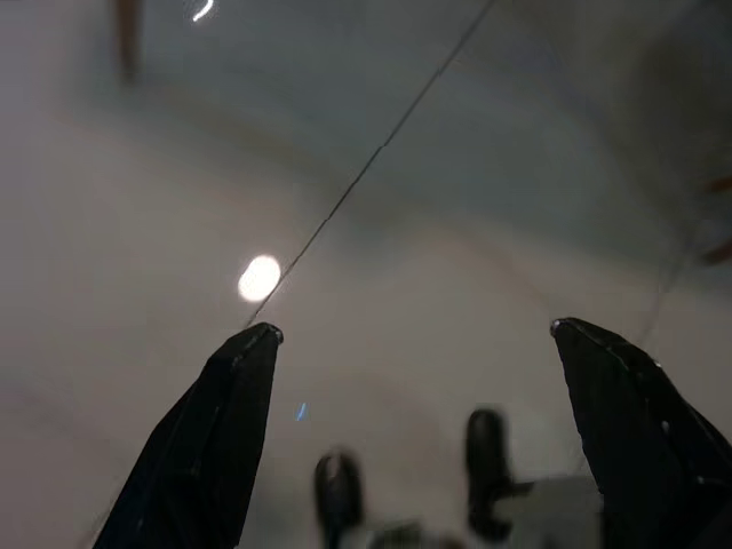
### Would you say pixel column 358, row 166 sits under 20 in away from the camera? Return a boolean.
false

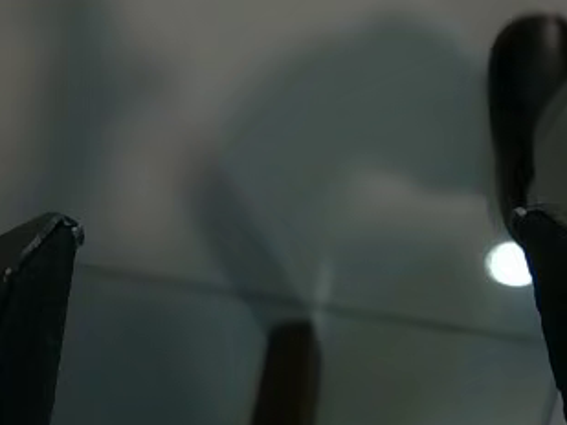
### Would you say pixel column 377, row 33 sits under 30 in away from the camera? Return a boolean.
true

